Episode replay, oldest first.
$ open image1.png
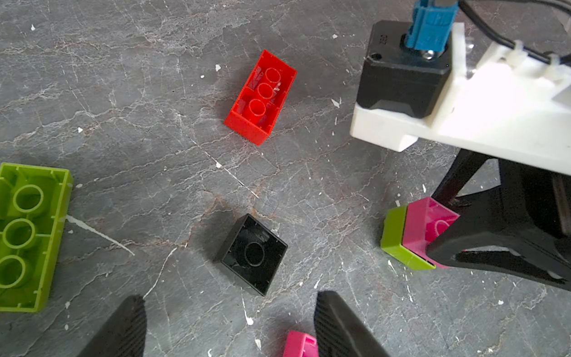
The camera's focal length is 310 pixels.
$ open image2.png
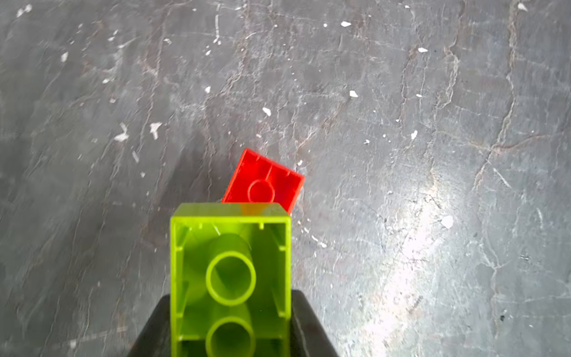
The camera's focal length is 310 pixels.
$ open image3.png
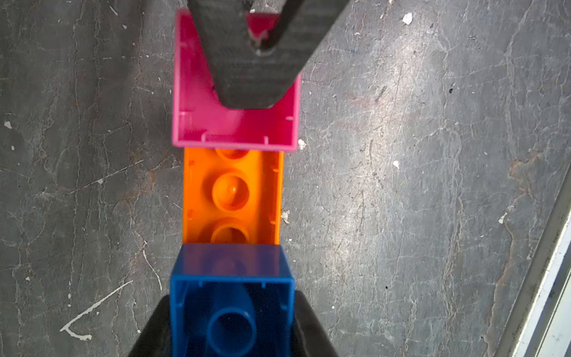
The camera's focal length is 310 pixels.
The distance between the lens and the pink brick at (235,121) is 8.4 cm.
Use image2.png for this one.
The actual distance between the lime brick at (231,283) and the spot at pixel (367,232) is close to 14.8 cm.
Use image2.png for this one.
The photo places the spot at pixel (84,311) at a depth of 18.7 cm.
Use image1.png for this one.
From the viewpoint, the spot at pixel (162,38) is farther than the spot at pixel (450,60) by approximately 8.9 cm.
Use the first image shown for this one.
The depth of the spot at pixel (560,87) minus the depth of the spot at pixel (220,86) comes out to -9.4 cm.
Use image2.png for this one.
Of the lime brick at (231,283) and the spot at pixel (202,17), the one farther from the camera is the spot at pixel (202,17).
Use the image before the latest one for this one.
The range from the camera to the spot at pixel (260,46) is 21.5 cm.
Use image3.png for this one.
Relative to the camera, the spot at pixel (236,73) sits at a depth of 6.6 cm.
